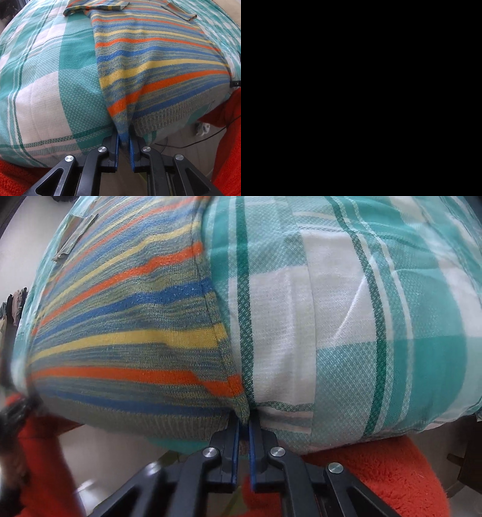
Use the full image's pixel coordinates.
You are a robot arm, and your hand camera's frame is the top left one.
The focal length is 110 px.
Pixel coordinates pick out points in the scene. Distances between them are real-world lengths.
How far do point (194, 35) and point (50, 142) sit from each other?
36.8cm

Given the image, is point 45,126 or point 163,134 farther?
point 163,134

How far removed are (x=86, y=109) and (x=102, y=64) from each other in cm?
5.2

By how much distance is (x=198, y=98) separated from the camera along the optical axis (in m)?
0.134

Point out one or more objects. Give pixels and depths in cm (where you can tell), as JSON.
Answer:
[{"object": "orange fleece blanket", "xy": [240, 134]}, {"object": "striped knit shirt", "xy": [150, 56], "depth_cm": 12.5}]

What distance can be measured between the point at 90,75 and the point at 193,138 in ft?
2.701

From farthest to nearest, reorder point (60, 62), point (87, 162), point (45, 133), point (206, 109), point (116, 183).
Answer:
point (116, 183) → point (206, 109) → point (60, 62) → point (45, 133) → point (87, 162)

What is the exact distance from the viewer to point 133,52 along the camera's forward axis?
0.420ft

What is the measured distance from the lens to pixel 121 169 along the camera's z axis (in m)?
0.499

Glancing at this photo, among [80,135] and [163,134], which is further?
[163,134]

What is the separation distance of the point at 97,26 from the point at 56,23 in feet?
0.468

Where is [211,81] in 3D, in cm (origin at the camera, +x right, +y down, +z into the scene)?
(17.0, -3.3, 14.4)

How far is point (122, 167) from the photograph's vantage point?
0.504 meters

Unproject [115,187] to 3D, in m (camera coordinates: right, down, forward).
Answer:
(-0.034, 0.509, 0.450)

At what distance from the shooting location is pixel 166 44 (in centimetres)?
14.7

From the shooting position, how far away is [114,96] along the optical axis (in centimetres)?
10.3

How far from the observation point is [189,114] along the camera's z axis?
140mm

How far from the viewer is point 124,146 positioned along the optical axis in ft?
0.314
